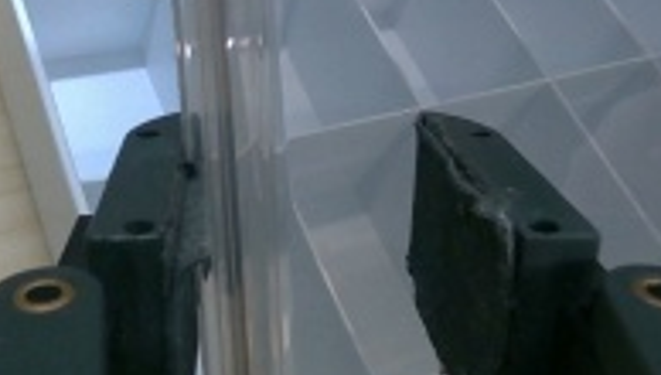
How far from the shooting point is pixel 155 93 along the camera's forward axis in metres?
0.28

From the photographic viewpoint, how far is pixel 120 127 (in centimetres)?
26.2

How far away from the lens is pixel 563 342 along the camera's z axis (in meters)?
0.08

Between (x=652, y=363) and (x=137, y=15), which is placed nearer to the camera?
(x=652, y=363)

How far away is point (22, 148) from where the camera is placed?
23.2 centimetres

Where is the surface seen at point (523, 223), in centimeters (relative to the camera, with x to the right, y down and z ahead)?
(2.0, 0.4, 8.1)

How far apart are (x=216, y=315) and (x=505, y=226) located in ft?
0.12

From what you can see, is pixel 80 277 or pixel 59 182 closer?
pixel 80 277

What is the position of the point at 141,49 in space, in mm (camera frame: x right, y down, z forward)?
(-73, -53, 274)

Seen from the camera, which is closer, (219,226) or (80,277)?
(80,277)

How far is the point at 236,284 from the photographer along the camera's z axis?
0.09 metres

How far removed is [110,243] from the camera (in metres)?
0.07

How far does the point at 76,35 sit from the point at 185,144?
0.18 meters

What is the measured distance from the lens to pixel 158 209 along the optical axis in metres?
0.08

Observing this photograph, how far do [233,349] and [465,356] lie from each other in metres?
0.03

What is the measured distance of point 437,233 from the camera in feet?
0.32

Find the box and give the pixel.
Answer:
[39, 1]
